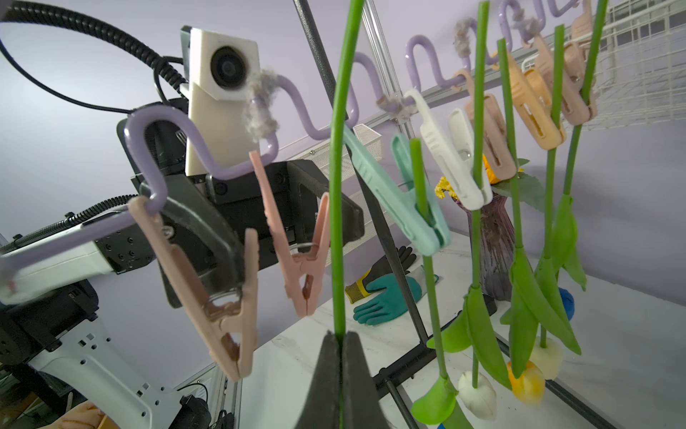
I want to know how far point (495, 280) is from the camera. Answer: 18.4 inches from the camera.
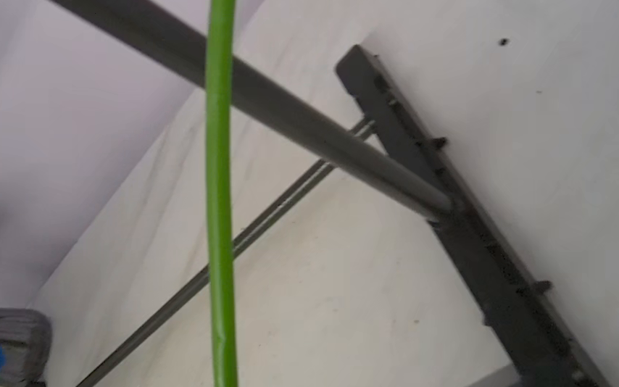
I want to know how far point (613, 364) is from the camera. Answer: 9.8 inches from the camera.
